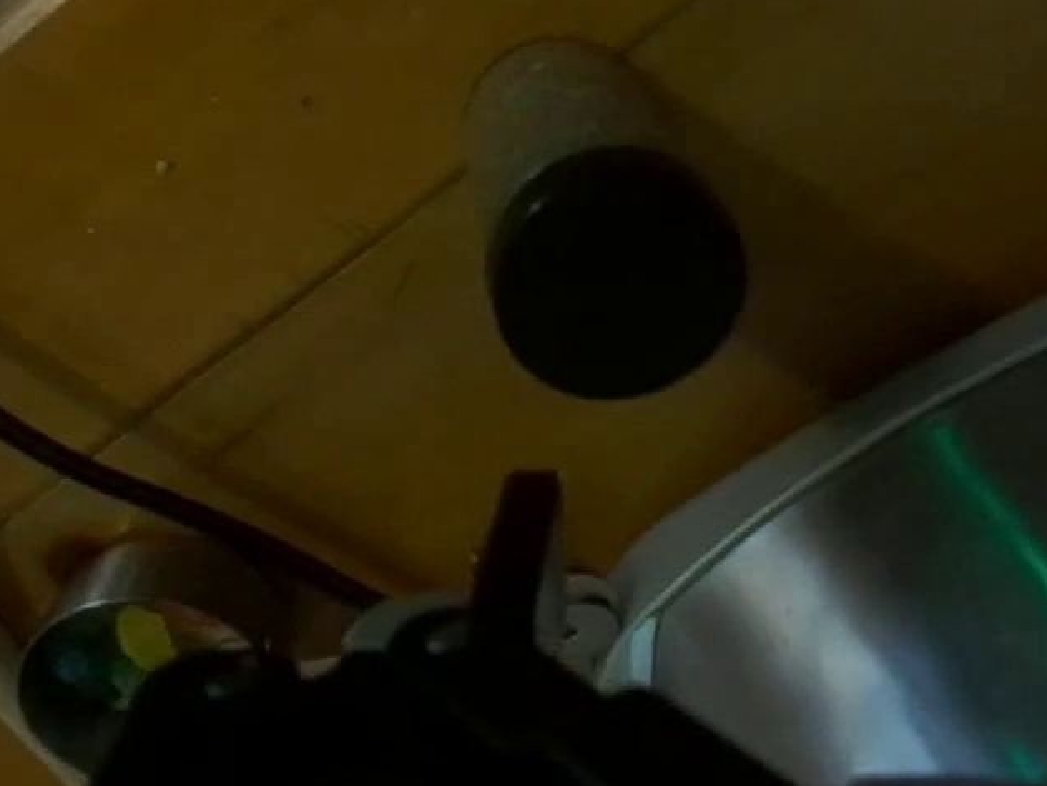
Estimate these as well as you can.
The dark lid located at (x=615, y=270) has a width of 4.4cm.
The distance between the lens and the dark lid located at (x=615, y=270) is 20.8cm.
